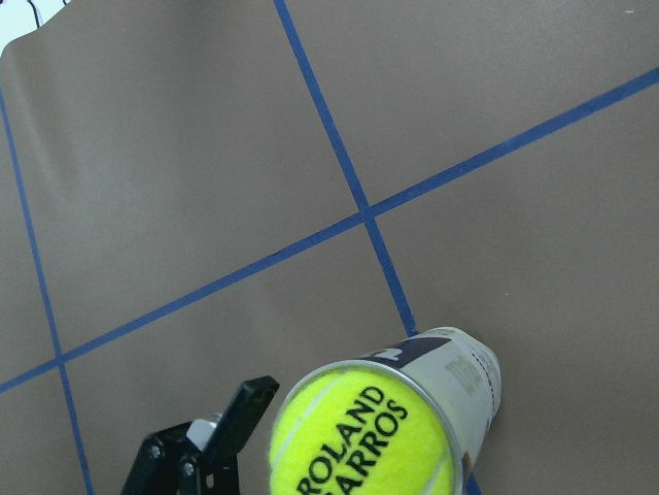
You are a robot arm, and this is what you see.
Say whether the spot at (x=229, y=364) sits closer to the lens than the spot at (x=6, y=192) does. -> Yes
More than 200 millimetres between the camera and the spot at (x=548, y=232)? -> Yes
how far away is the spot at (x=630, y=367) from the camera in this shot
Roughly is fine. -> 323 millimetres
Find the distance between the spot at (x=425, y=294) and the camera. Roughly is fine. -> 382 millimetres
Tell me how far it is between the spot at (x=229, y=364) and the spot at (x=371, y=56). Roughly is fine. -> 310 millimetres
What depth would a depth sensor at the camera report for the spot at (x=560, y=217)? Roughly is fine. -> 346 millimetres
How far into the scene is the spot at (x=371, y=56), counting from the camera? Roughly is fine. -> 413 millimetres
